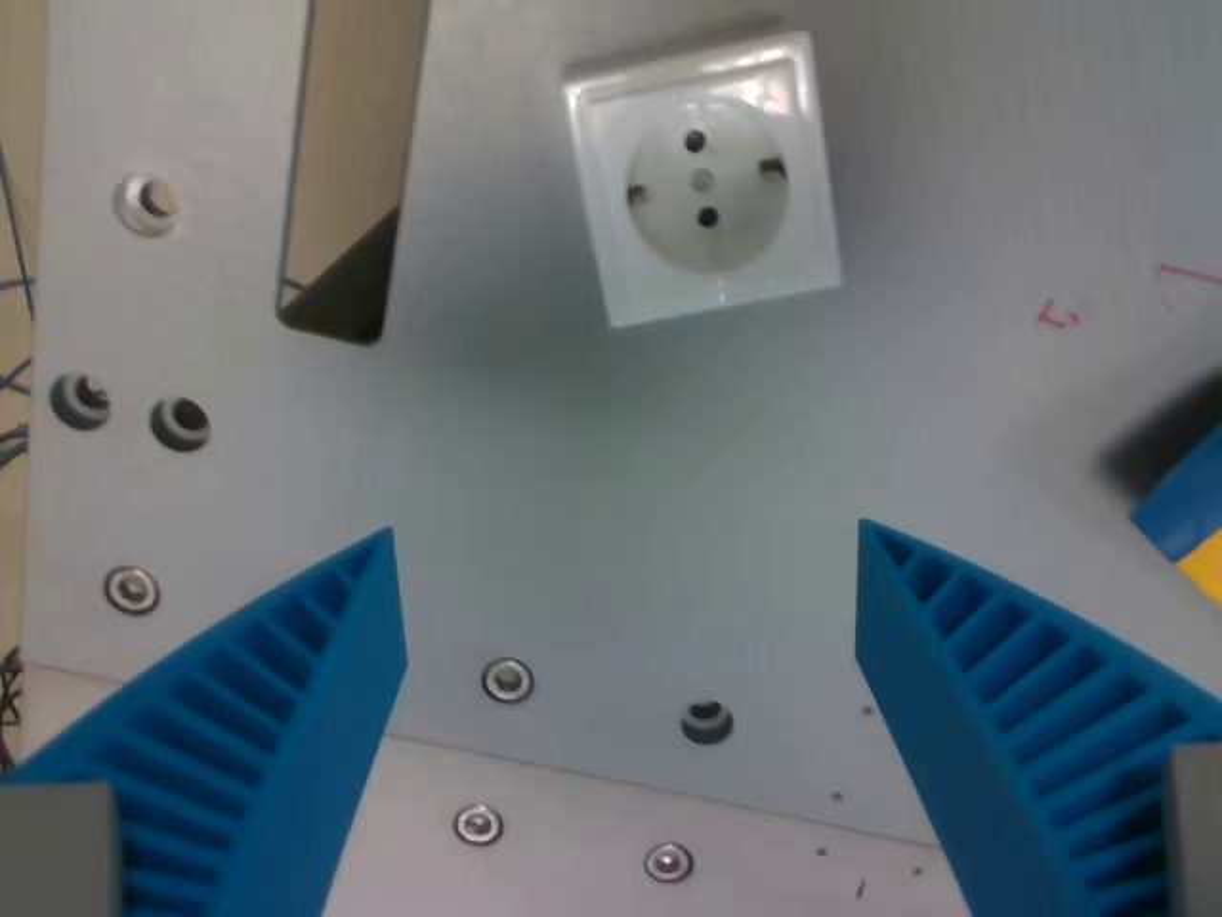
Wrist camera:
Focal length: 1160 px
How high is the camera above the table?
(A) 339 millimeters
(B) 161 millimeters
(A) 339 millimeters
